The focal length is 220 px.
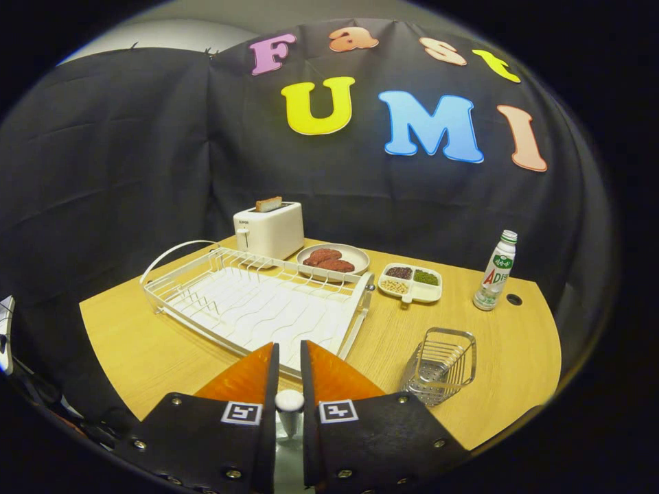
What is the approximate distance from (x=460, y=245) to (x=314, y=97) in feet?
2.607

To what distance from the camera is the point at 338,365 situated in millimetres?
105

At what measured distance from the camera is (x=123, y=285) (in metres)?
0.453

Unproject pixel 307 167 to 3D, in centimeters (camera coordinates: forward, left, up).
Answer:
(78.5, 7.1, 33.8)

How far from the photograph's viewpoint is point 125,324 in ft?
0.971

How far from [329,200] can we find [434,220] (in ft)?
1.258

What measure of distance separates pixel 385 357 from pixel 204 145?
1.116 metres

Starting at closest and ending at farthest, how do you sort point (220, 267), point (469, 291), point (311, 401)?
point (311, 401), point (469, 291), point (220, 267)

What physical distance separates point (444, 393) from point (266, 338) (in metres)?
0.287

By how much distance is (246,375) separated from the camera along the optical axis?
0.287ft

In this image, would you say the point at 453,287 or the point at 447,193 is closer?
the point at 453,287

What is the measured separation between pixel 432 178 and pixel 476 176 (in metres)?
0.163

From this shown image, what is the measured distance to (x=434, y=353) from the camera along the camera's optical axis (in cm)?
29.6

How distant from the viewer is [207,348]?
29.1 centimetres

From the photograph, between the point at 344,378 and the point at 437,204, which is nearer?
the point at 344,378

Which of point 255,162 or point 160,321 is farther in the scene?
point 255,162

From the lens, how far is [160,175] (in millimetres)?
685

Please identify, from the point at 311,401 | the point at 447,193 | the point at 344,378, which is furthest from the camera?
the point at 447,193

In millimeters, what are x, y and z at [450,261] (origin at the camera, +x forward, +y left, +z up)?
(720, -436, -51)

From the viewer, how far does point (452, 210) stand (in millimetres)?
668

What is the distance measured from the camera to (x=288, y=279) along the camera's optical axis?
20.78 inches

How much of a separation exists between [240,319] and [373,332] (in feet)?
0.789

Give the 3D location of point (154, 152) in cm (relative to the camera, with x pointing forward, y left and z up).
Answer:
(62.3, 67.5, 45.8)
